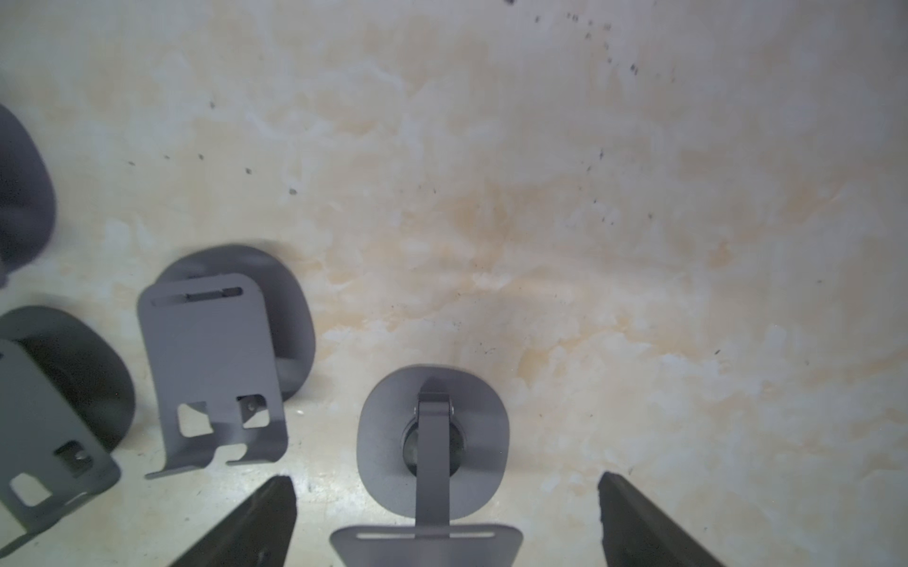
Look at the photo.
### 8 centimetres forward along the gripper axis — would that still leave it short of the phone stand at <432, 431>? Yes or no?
No

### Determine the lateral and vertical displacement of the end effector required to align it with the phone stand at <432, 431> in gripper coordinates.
Left by 0.9 centimetres and down by 3.2 centimetres

